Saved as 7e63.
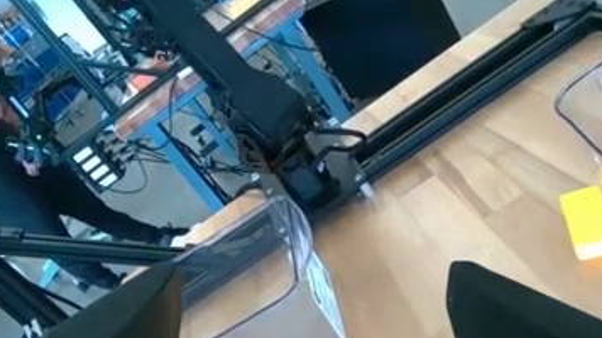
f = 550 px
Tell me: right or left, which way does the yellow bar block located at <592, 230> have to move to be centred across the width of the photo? Left.
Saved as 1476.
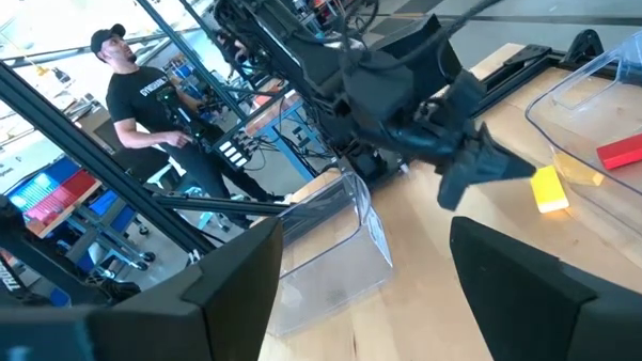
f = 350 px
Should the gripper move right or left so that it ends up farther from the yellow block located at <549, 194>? Left.
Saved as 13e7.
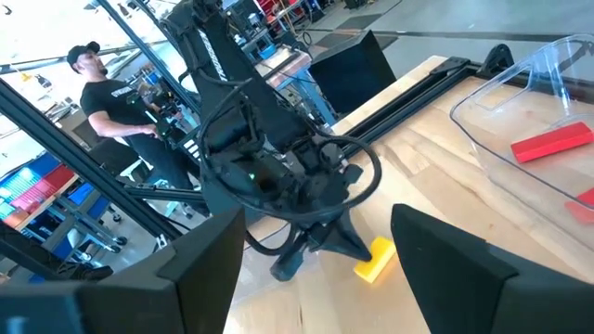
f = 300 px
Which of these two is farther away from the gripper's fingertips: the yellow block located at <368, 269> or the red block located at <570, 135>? The red block.
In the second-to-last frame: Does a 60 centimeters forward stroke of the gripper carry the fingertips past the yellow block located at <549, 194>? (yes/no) Yes.
